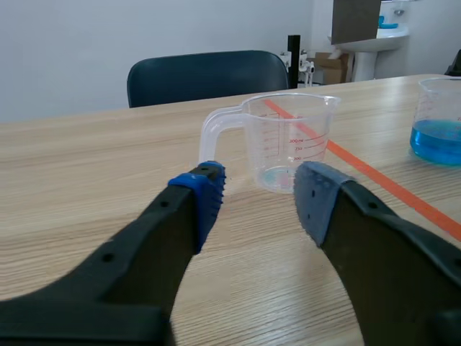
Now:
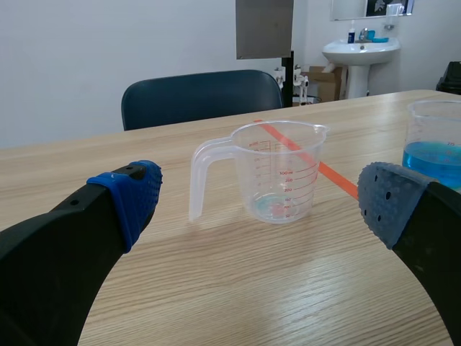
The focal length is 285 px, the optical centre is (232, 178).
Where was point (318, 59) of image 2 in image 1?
[323, 46]
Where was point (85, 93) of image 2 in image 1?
[89, 73]
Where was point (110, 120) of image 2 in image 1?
[114, 102]
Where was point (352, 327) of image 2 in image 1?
hidden
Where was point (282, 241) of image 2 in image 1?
[290, 210]
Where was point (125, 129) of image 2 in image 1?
[131, 106]
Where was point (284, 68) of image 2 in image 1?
[290, 52]
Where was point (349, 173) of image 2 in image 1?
[356, 150]
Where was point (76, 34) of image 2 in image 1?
[80, 12]
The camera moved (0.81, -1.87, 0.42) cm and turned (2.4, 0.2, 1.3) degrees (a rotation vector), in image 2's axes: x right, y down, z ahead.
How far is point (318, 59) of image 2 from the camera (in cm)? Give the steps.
In image 1: (323, 46)
Lens distortion: small
With the camera's turn undone = (323, 46) rotated by (-2.4, -0.2, -1.3) degrees = (317, 58)
Parallax in x = 317 - 318 = -1 px, too small to triangulate
Depth ≈ 218.7 cm
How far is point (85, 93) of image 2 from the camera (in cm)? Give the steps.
In image 1: (89, 73)
Lens distortion: small
With the camera's turn undone = (89, 73) rotated by (-2.4, -0.2, -1.3) degrees = (88, 89)
Parallax in y = 89 - 93 = -4 px, too small to triangulate
Depth ≈ 138.2 cm
